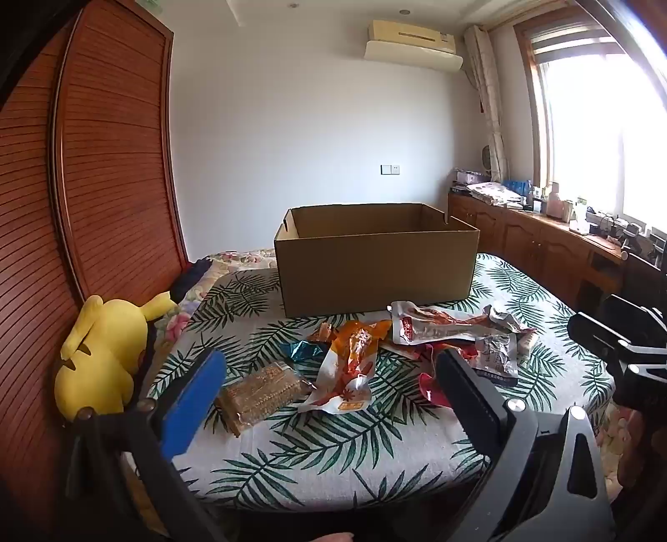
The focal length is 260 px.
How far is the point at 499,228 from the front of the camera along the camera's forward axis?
4.936ft

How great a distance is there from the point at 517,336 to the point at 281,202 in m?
2.04

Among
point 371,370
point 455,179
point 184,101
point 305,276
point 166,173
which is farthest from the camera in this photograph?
point 455,179

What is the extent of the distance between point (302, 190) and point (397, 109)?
109.9 centimetres

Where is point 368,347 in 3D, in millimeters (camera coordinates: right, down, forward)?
(43, 80, 282)

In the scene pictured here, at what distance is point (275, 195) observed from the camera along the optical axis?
203.1cm

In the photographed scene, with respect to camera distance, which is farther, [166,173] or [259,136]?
[259,136]

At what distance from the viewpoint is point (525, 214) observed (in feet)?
4.09

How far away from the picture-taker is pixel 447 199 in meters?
2.17

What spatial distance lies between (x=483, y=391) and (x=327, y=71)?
2.32m

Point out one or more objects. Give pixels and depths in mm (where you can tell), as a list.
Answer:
- wooden cabinet [542,246]: 1104 mm
- yellow plush toy [104,350]
- wooden wardrobe [113,167]
- open cardboard box [377,263]: 342 mm

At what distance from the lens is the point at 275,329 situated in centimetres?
34.8

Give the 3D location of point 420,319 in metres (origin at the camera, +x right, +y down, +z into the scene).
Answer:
(0.117, 0.055, 0.314)

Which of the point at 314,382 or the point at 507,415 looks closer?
the point at 507,415

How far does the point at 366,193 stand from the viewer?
2.10 m

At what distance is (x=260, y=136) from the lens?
70.98 inches

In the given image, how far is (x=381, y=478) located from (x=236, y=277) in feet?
1.52

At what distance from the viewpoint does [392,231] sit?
559 millimetres
